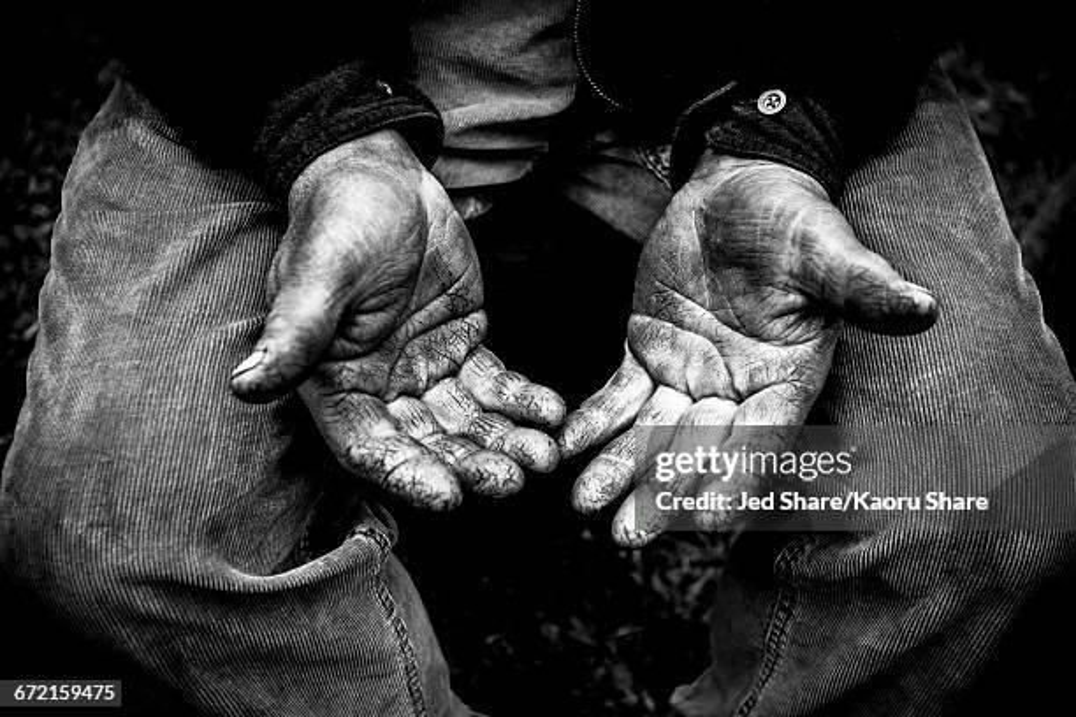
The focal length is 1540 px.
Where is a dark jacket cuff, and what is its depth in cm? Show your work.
Pixel: (341, 122)
Opposite edges: (255, 143), (429, 101)
Size in pixels = √((429 - 255)² + (143 - 101)²) = 179 px
Physical size ≈ 9.5 cm
Distance from the camera = focal length × physical size / size in pixels = 1540 × 9.5 / 179 = 81.7 cm
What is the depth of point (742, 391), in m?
0.784
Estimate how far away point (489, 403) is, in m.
0.801
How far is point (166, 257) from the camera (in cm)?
81.2
